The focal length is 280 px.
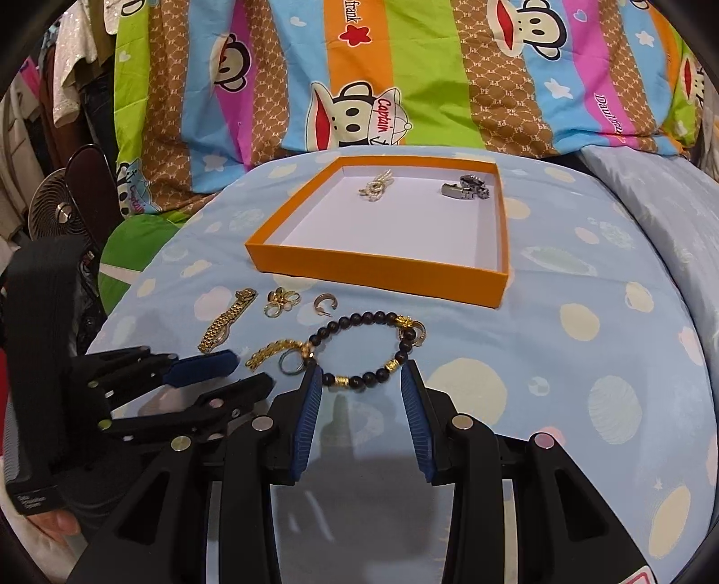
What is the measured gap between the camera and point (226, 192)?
420 millimetres

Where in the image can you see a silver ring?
[289, 364]

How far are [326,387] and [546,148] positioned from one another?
0.498m

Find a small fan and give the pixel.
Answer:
(49, 207)

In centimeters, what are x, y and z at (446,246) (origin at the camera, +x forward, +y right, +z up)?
(22.7, 7.3, 4.7)

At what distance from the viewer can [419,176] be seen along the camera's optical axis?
0.322 metres

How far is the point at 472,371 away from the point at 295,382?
10.8cm

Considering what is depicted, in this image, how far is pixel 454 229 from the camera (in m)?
0.243

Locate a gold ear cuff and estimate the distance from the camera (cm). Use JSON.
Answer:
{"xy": [323, 303], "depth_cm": 20.8}

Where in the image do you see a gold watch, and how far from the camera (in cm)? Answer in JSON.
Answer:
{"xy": [224, 326], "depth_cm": 21.1}

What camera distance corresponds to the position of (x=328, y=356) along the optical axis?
0.581 ft

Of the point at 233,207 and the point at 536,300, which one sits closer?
the point at 536,300

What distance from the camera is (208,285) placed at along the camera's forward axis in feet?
0.833

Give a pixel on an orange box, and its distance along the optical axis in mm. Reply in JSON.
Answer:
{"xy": [377, 270], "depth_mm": 190}

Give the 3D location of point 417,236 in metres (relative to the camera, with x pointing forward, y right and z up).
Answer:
(0.243, 0.051, 0.059)

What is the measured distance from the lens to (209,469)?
0.202ft

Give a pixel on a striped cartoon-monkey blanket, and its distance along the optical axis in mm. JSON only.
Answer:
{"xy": [373, 103], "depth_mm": 456}

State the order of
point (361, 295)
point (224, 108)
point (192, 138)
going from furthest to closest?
1. point (224, 108)
2. point (192, 138)
3. point (361, 295)

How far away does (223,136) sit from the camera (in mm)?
536

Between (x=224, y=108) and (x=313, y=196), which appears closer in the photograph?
(x=313, y=196)

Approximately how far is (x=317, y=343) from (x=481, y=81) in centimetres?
54.9

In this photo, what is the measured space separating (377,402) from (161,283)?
296 mm

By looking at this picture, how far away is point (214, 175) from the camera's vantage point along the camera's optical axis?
575 mm
